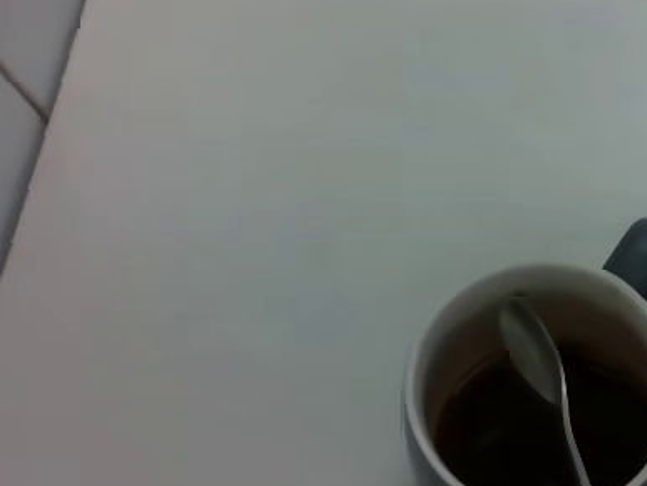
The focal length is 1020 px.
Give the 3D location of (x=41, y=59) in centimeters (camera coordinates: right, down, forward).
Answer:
(-13.4, -8.8, 49.9)

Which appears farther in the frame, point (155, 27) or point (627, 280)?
point (155, 27)

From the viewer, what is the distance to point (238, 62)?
49.1cm

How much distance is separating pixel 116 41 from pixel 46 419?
193 millimetres

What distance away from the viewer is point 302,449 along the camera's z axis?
39.7cm

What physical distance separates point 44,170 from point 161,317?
104 mm

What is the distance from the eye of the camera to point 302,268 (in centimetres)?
43.2

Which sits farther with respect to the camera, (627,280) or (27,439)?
(27,439)

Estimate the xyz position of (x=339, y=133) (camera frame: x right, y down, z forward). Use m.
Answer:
(0.007, -0.050, 0.458)

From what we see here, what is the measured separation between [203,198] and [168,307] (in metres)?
0.053

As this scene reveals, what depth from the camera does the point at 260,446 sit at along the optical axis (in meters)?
0.401

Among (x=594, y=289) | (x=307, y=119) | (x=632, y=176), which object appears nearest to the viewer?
(x=594, y=289)

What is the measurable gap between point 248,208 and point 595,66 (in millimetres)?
165

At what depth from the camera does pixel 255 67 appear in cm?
48.7

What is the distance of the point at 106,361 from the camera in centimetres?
43.6

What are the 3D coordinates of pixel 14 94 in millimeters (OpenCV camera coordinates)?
(-141, -68, 479)

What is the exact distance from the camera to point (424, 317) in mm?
408

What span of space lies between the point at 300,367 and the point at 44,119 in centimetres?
19.3

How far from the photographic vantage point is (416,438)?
11.65 inches

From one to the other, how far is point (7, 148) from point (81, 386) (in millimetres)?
118

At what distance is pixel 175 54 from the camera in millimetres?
502

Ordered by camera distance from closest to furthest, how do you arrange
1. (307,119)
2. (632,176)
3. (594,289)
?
1. (594,289)
2. (632,176)
3. (307,119)
